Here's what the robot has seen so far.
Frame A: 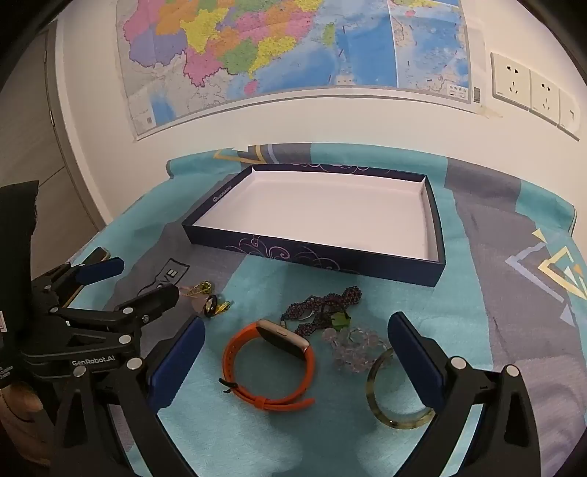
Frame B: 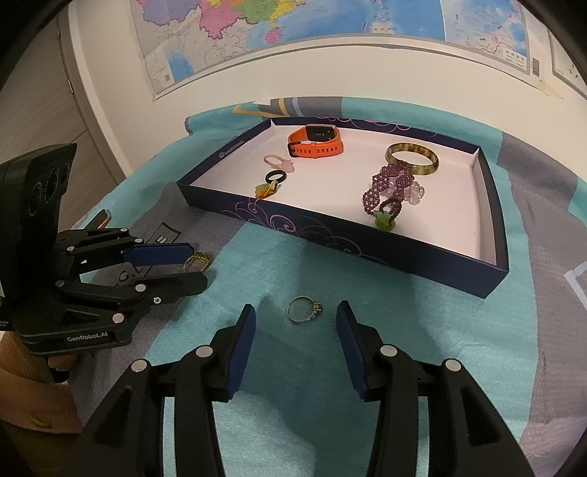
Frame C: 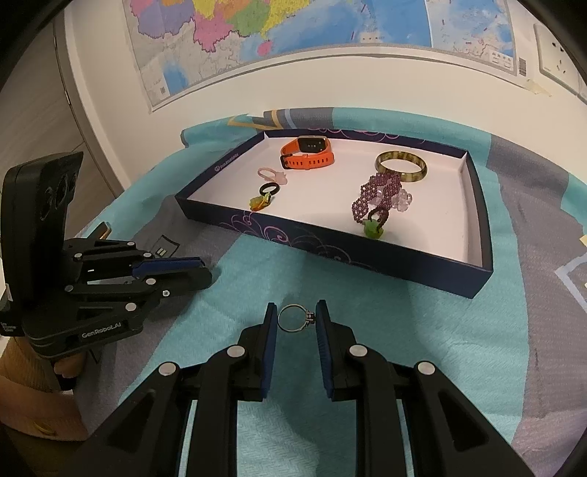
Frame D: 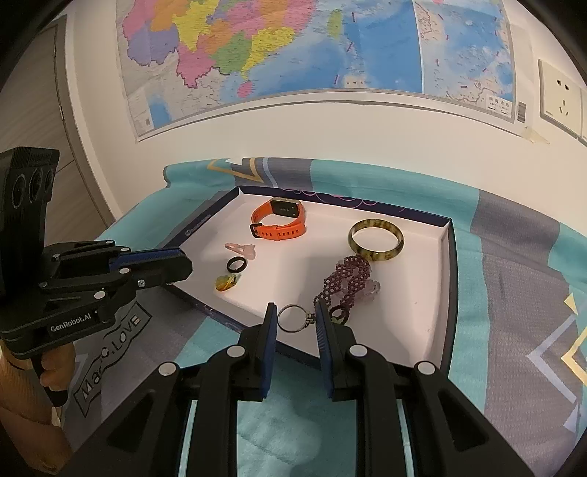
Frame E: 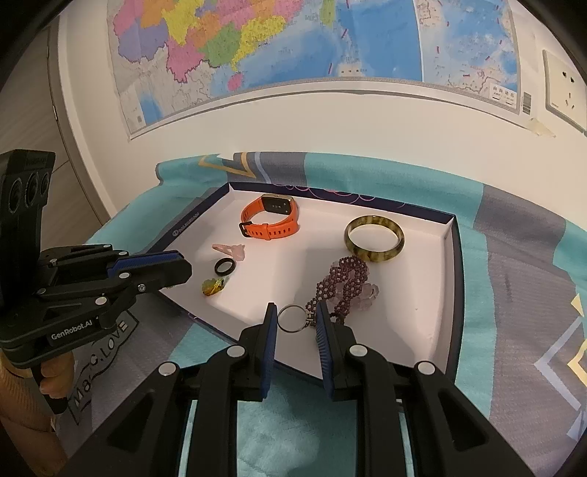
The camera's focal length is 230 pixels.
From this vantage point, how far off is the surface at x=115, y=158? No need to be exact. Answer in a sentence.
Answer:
That's 0.65m.
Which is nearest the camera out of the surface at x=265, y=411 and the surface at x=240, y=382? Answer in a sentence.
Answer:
The closer one is the surface at x=240, y=382.
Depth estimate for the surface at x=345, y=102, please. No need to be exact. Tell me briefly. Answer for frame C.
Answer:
Around 0.30m.
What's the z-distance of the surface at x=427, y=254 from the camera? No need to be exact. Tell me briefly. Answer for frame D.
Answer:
Approximately 0.21m.
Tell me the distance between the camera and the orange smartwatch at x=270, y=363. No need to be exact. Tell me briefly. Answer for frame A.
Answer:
Depth: 0.15m.
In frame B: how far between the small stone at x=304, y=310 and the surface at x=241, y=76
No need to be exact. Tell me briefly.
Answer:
About 0.46m.
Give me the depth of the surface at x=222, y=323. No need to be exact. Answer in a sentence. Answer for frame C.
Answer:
It's about 0.15m away.
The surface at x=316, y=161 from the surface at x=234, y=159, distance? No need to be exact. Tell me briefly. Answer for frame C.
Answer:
Close to 0.12m.
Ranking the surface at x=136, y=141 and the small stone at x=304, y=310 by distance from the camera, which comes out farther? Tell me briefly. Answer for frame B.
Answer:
the surface at x=136, y=141
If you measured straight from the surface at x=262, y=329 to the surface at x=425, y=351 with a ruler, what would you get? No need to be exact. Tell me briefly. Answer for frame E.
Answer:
0.12m or so.
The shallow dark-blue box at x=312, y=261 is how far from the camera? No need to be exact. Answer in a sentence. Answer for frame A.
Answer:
The depth is 0.21m.
